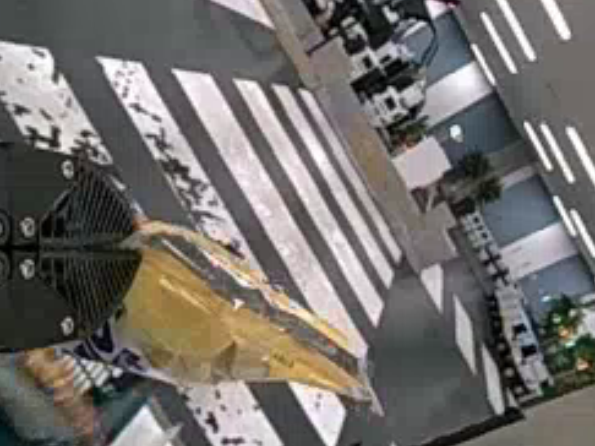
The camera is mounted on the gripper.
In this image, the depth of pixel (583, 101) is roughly 640 centimetres.
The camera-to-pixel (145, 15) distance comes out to 326 centimetres.
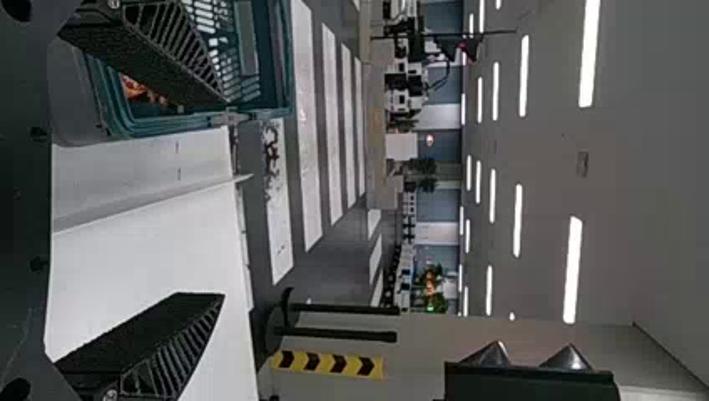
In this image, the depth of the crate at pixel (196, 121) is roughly 29 centimetres.
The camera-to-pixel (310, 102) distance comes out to 344 centimetres.
